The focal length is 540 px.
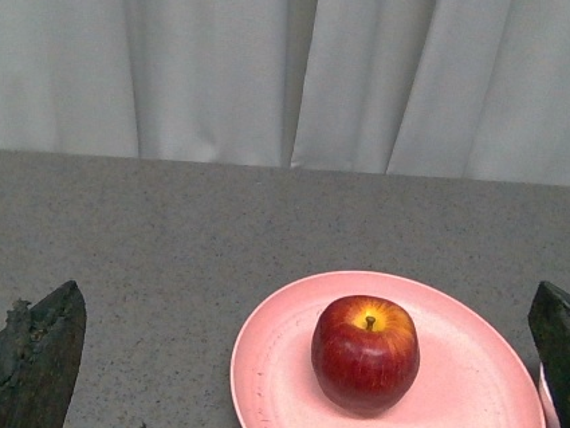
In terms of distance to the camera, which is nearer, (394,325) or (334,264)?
(394,325)

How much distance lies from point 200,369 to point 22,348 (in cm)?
37.0

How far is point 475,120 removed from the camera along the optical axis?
67.3cm

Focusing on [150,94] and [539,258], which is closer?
[539,258]

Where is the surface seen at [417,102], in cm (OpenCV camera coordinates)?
(15.9, -13.4, 64.9)

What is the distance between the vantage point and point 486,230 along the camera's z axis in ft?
2.079

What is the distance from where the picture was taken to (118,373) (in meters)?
0.419

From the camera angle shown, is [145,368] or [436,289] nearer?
[145,368]

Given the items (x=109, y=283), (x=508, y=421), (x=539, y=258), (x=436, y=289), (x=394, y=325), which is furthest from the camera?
(x=539, y=258)

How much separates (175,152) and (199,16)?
0.183m

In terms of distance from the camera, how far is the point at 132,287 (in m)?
0.500

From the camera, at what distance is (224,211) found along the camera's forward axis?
0.613 metres

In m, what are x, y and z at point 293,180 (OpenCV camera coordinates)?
(0.009, -0.043, 0.682)

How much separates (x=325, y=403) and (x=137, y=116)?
1.440 ft

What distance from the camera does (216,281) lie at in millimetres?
516

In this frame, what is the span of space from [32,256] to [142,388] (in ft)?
0.670

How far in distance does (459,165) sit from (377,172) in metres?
0.106

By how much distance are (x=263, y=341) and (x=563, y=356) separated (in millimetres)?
360

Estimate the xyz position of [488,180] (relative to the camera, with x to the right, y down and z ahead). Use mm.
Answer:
(271, -45, 730)

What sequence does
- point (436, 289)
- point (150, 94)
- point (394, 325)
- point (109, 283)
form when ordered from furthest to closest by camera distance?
point (150, 94)
point (436, 289)
point (109, 283)
point (394, 325)

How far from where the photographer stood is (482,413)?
1.351 ft

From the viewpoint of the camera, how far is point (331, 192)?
26.23 inches

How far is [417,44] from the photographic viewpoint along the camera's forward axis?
626mm
